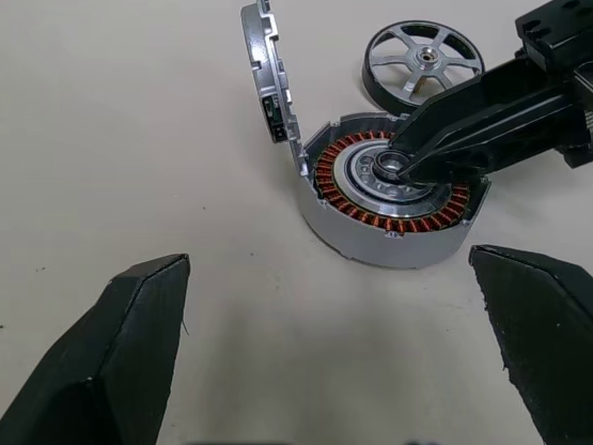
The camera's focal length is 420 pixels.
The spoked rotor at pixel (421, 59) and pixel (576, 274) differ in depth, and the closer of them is pixel (576, 274).
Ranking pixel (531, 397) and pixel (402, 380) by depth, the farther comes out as pixel (402, 380).
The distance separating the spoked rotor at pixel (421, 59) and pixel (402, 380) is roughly 19.9 centimeters.
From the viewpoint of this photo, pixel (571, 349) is 7.1 centimeters away.
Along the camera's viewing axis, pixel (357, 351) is 16.4 centimeters out.
